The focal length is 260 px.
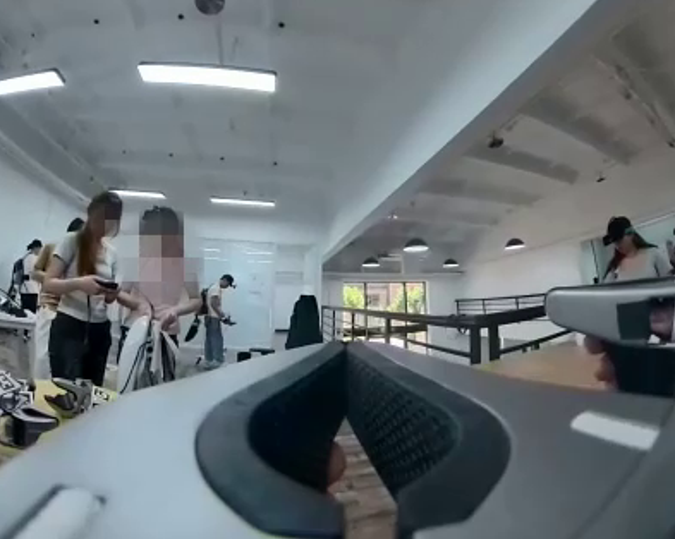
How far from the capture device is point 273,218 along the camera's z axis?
1018.9 cm

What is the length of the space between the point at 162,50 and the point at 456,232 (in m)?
12.954

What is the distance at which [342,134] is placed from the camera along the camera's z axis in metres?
6.483

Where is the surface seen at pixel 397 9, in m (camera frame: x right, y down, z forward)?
(0.983, -4.294, 2.931)

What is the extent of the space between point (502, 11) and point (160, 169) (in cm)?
1082.1

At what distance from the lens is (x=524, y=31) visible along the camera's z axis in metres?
1.267

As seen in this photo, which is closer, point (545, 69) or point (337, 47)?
point (545, 69)

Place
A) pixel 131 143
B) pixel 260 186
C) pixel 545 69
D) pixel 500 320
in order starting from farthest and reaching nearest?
pixel 260 186 → pixel 131 143 → pixel 500 320 → pixel 545 69

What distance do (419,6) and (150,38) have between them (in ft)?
17.265

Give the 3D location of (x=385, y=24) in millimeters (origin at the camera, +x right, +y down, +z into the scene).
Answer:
(820, -4246, 3257)

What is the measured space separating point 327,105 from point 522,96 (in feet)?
16.024

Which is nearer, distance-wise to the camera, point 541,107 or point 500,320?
point 500,320

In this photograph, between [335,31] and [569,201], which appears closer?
[335,31]

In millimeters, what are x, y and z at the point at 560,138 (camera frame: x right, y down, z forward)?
(6266, -3428, 5175)

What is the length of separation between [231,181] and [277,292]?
4693 mm

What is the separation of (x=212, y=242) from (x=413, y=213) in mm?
8179

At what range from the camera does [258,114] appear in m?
5.726

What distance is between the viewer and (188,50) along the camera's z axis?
372.1 centimetres

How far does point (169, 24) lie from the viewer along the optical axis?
10.064ft

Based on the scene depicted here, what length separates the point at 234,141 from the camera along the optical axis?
6.859 m

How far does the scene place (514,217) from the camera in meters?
10.255

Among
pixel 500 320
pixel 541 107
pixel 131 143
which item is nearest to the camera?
pixel 500 320

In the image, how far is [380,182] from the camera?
15.301 feet
